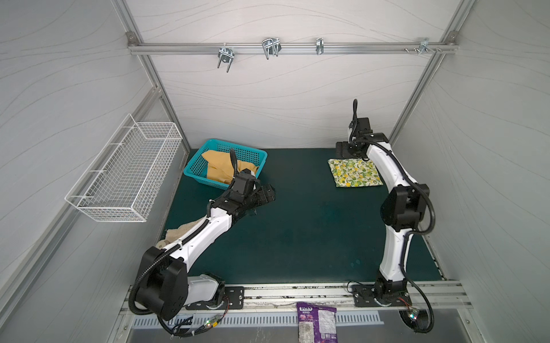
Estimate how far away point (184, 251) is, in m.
0.447
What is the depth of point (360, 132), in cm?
75.2
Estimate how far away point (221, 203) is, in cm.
60.6
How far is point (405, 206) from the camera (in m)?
0.553
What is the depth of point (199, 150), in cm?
109.4
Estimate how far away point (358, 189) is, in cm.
108.0
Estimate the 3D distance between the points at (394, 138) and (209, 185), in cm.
105.2
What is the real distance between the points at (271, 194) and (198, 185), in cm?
49.6
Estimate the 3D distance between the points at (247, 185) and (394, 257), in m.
0.492
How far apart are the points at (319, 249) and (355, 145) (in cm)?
46.6
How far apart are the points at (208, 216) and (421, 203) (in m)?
0.568
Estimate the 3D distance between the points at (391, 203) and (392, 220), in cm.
4.9
